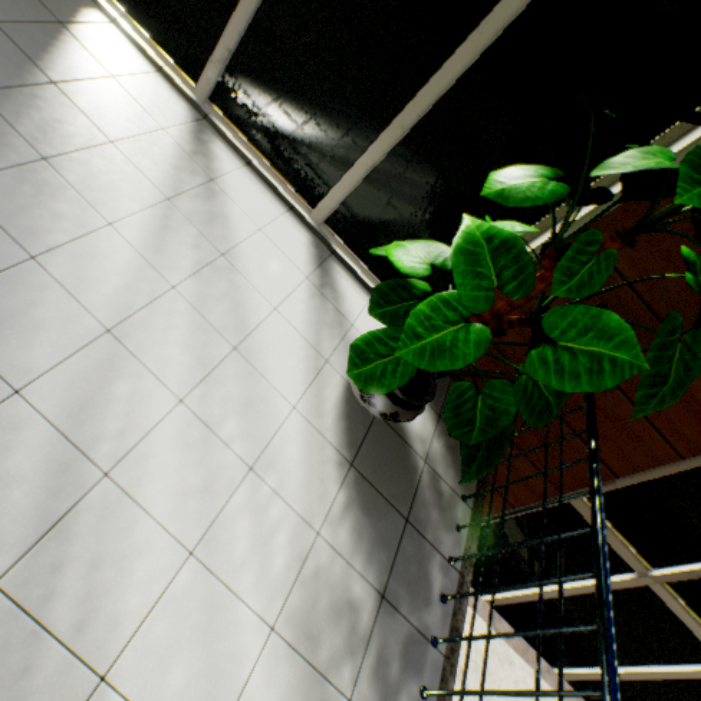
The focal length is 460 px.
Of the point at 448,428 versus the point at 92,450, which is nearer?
the point at 92,450

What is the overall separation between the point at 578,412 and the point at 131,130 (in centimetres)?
396

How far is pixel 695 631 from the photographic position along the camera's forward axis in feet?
16.2

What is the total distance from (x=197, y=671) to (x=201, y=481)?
726 mm

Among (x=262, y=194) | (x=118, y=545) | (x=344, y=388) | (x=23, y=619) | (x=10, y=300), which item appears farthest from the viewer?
(x=262, y=194)

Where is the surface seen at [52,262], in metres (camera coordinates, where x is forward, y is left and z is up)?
(2.17, 1.49, 0.44)

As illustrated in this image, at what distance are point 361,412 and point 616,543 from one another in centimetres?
321

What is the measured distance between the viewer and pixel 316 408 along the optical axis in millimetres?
2889

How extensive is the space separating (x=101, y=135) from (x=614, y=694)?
3.79 metres

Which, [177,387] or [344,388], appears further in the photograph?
[344,388]

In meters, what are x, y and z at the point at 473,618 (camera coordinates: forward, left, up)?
(2.58, -0.64, -1.41)

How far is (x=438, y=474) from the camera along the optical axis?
3.37 meters

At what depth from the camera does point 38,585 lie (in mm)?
1609

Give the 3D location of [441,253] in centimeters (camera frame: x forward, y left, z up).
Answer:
(249, -48, 53)

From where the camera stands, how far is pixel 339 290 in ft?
12.0

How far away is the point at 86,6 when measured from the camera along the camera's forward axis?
128 inches

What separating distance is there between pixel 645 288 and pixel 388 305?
1.82 metres

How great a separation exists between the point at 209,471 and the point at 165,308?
930 mm

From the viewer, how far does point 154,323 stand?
2.39m

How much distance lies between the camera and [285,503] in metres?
2.43

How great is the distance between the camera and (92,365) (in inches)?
81.8

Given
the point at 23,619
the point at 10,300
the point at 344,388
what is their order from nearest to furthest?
1. the point at 23,619
2. the point at 10,300
3. the point at 344,388

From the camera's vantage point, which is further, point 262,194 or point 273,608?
point 262,194
